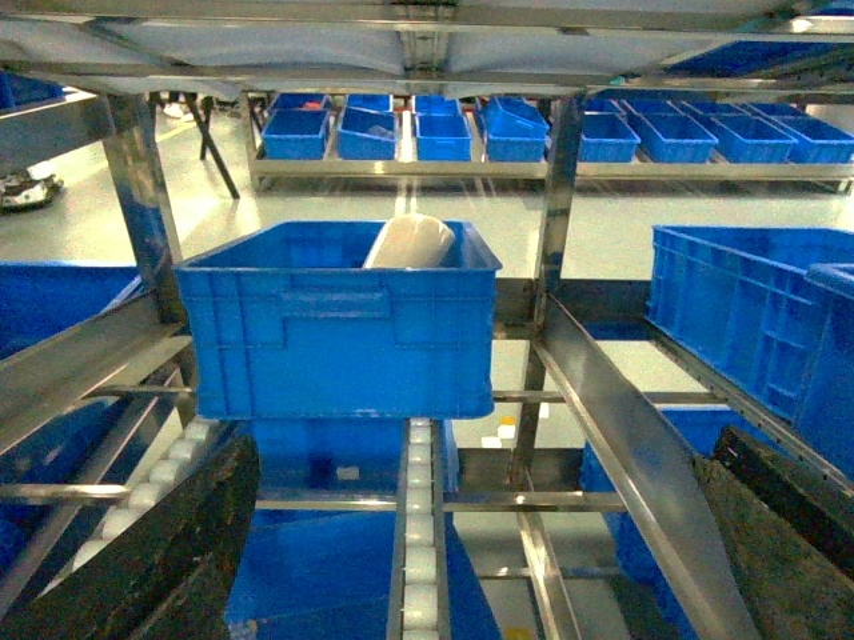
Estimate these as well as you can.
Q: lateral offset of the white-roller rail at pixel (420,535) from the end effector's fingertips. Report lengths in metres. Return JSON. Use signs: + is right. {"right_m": -0.021}
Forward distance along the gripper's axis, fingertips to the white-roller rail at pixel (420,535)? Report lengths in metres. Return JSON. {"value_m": 0.213}
